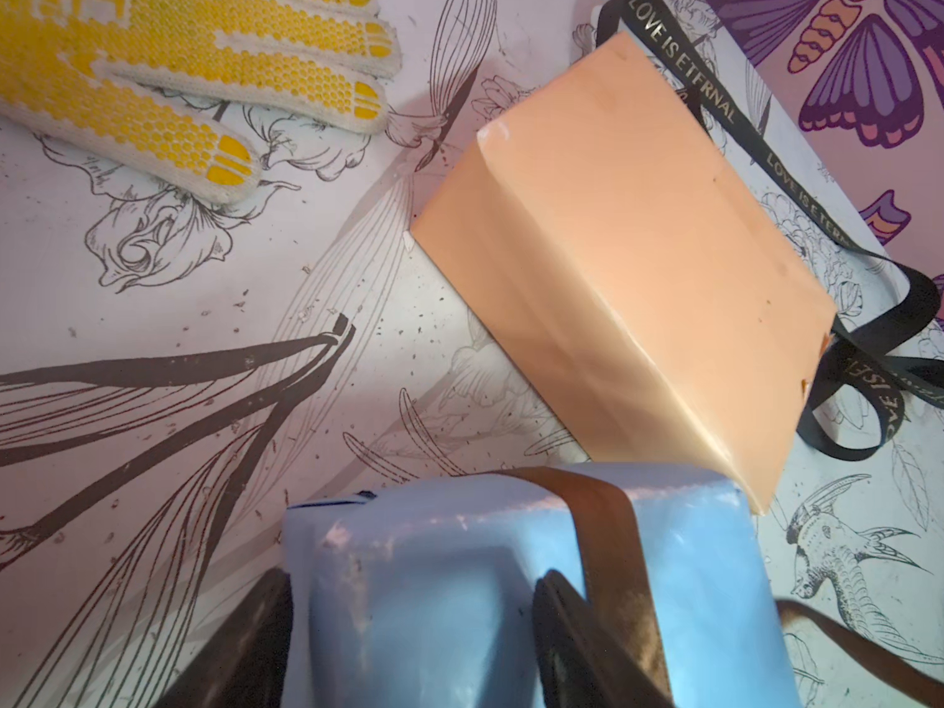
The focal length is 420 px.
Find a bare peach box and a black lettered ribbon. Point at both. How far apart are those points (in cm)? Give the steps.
Bare peach box: pixel (594, 228), depth ≈ 15.6 cm
Black lettered ribbon: pixel (859, 362), depth ≈ 29.1 cm
Offset across the image ≈ 24.9 cm
Depth offset = 29.1 - 15.6 = 13.5 cm
Total distance = √(offset across the image² + depth offset²) = √(24.9² + 13.5²) = 28.3 cm
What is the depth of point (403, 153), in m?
0.21
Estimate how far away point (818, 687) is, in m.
0.22
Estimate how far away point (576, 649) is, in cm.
7.6
